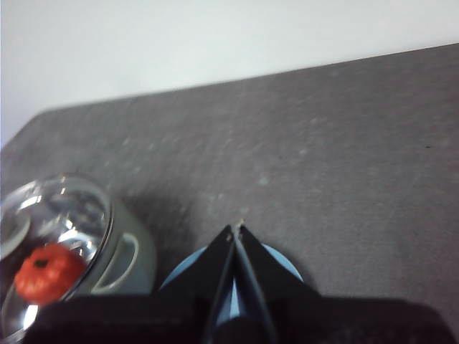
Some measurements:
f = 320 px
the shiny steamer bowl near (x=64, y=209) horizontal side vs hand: Left
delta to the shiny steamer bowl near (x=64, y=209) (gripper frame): Left 245 mm, down 149 mm, forward 302 mm
